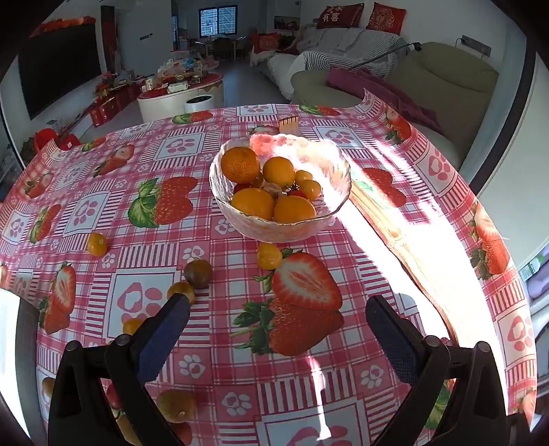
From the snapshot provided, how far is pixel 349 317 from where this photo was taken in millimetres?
149

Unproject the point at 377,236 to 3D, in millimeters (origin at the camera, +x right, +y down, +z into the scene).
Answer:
(104, 4, 198)

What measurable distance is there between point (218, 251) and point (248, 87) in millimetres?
2516

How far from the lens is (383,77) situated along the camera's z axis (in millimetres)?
1000

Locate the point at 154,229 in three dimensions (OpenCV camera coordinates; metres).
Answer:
(-0.123, -0.004, 0.191)

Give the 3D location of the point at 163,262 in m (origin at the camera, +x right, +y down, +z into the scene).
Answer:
(-0.100, 0.026, 0.171)

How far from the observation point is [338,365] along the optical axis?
126 mm

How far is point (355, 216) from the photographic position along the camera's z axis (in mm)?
212

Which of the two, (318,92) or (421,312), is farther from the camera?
(318,92)

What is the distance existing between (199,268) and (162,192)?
0.130 m

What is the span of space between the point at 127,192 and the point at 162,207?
7.4cm

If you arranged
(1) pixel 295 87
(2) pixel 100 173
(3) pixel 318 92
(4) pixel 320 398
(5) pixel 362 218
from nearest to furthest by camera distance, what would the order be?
(4) pixel 320 398 < (5) pixel 362 218 < (2) pixel 100 173 < (3) pixel 318 92 < (1) pixel 295 87

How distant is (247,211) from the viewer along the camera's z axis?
168 mm

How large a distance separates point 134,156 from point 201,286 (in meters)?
0.268

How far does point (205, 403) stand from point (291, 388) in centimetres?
6.1

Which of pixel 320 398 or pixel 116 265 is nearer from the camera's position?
pixel 320 398

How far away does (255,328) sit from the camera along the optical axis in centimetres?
14.3

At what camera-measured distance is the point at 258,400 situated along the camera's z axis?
0.360 ft

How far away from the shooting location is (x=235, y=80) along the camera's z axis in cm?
223.4

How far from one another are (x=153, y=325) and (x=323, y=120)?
392 millimetres

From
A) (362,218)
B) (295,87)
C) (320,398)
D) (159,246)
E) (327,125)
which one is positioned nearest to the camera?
(320,398)

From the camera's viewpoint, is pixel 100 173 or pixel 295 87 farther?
pixel 295 87

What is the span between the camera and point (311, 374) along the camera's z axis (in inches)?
4.82
